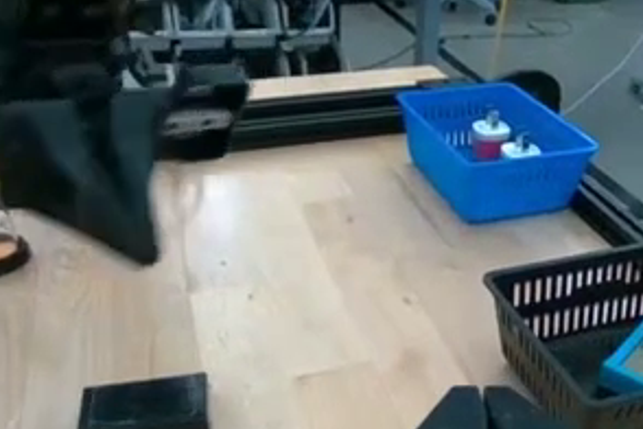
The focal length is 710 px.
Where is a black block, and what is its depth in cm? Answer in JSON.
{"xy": [145, 414], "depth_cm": 34.6}
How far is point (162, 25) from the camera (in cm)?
207.2
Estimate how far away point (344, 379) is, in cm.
39.6
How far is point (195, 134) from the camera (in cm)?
38.5
